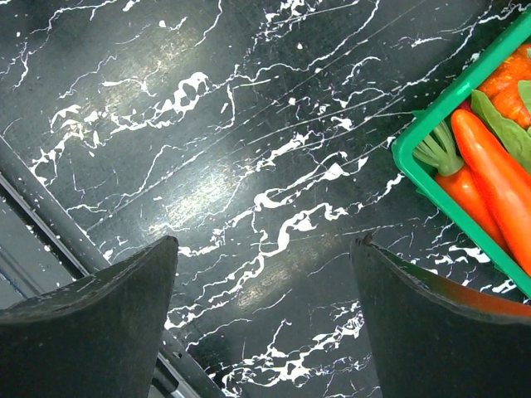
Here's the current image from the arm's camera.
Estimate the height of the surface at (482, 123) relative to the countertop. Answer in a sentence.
It's 6.5 centimetres up.
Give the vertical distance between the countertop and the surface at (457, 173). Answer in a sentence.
It's 3.7 centimetres up.
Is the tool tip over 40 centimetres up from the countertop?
no
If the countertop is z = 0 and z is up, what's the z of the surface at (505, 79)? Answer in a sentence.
It's 5.6 centimetres up.
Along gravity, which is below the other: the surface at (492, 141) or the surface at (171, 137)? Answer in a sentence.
The surface at (171, 137) is lower.
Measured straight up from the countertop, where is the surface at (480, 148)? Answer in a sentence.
Its height is 6.8 centimetres.
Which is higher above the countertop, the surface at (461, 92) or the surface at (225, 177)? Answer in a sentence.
The surface at (461, 92) is higher.
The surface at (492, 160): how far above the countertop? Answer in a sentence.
Its height is 7.0 centimetres.
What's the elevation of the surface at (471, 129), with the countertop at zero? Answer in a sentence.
Its height is 6.7 centimetres.
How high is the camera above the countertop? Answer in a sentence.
It's 32.4 centimetres up.
